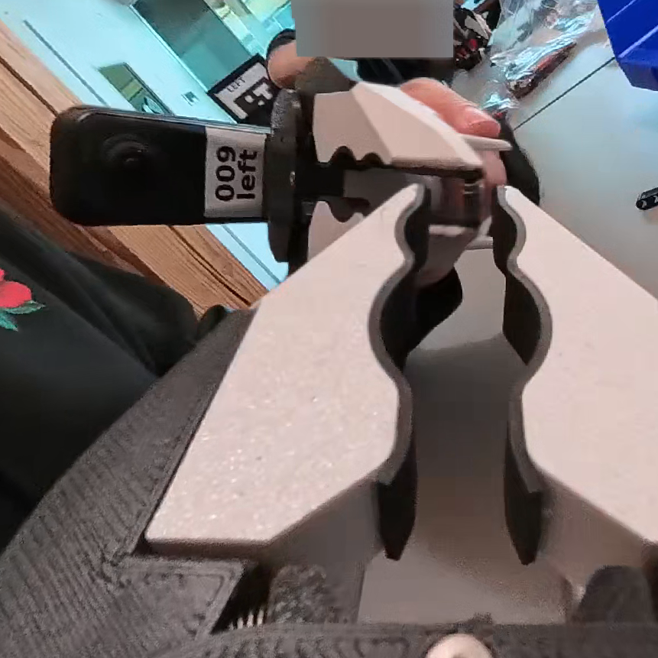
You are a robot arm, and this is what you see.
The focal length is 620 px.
The spot at pixel (203, 418) is it farther from camera than the spot at pixel (66, 286)? Format: JSON
Answer: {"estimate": false}
Checking: how far is the spot at pixel (29, 413) from my camera right now, in cm? Format: JSON
Answer: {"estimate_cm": 30.7}
Which is farther away in this picture, the spot at pixel (65, 395) or the spot at pixel (533, 367)? Format: JSON
Answer: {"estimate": "spot at pixel (65, 395)"}
Distance, the spot at pixel (533, 367) to the spot at pixel (29, 413), in cm? Format: JSON
Answer: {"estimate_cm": 27.3}
Check which of the spot at pixel (11, 359) and the spot at pixel (205, 273) is farther from the camera. Format: JSON
Answer: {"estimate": "spot at pixel (205, 273)"}
